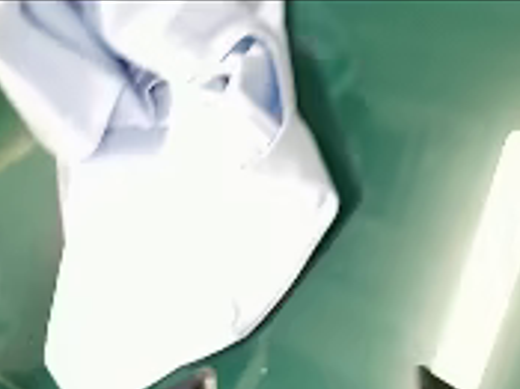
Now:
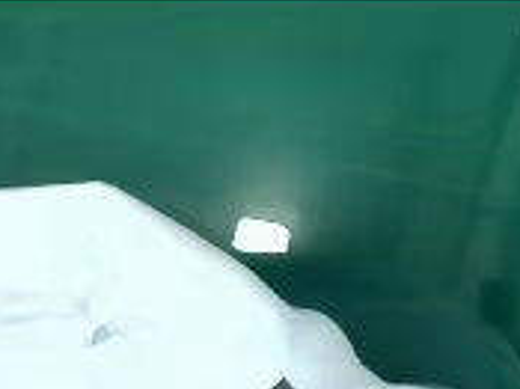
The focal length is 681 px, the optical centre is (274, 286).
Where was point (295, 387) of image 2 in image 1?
moved
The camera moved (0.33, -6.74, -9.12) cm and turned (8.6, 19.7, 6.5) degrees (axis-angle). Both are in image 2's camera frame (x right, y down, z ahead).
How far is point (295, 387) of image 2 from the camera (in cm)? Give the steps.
Match in image 1: it moved, so can't triangulate
Depth: about 15.2 cm
